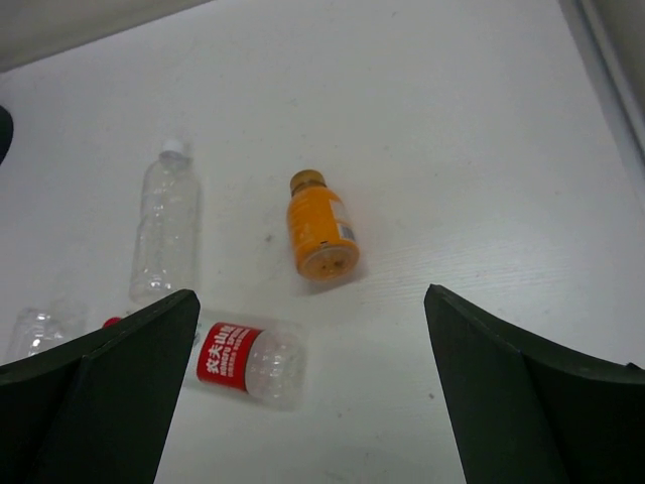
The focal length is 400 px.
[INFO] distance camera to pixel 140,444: 4.1 inches
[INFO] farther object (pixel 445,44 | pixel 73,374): pixel 445,44
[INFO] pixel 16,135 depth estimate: 25.8 inches
